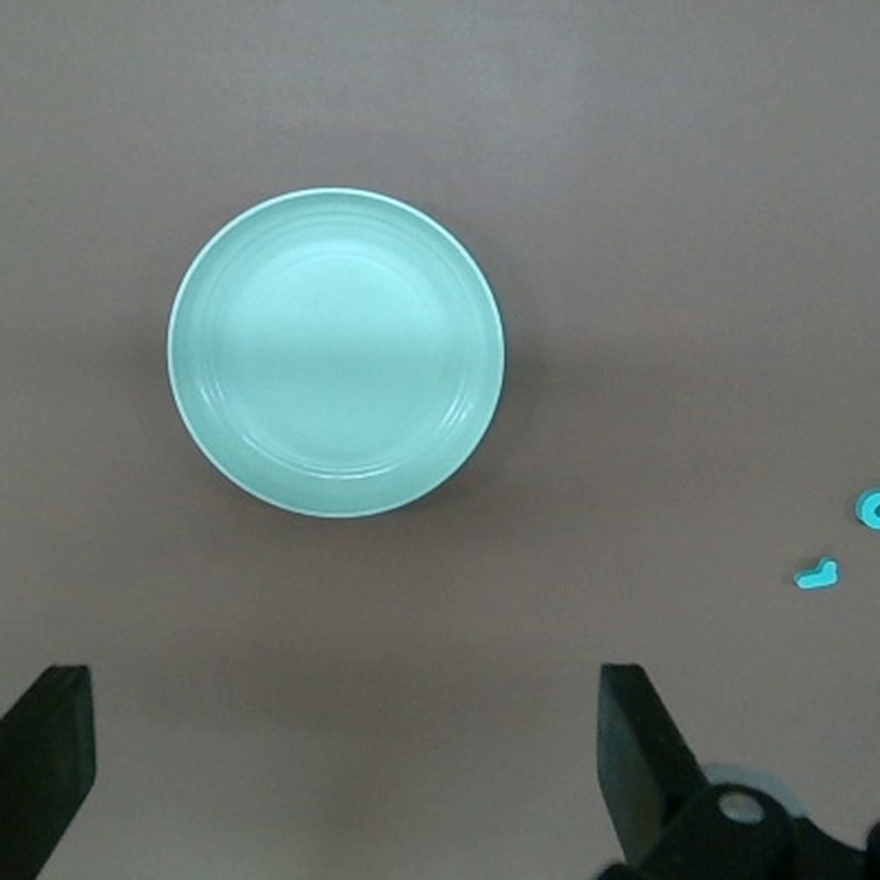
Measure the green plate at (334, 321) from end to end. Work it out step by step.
Real size ≈ 19.8 cm
Edges: (169, 352), (503, 352)
Size in pixels = 503 - 169 = 334 px
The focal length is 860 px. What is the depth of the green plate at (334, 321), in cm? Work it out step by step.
Distance = focal length × real size / size in pixels = 860 × 19.8 / 334 = 51.0 cm
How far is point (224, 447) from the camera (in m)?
0.523
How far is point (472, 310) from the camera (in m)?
0.513
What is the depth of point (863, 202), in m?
0.510
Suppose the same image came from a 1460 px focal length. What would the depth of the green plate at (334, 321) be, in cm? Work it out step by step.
Distance = focal length × real size / size in pixels = 1460 × 19.8 / 334 = 86.6 cm
